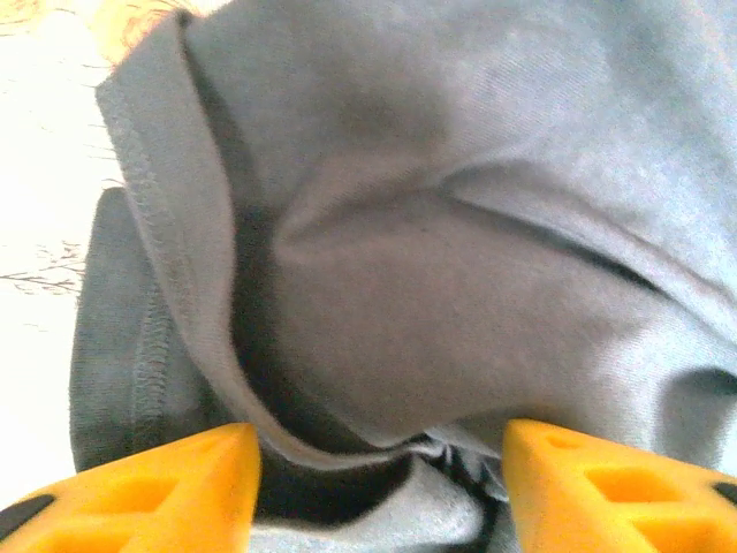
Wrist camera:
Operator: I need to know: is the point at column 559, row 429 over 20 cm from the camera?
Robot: No.
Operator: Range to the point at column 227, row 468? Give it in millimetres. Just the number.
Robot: 78
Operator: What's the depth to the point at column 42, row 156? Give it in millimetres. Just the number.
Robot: 110
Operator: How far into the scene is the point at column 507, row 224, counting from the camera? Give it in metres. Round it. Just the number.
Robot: 0.11
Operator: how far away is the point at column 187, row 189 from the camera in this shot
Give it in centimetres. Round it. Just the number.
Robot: 9
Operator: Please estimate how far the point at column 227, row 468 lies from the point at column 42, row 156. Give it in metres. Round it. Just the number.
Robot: 0.09
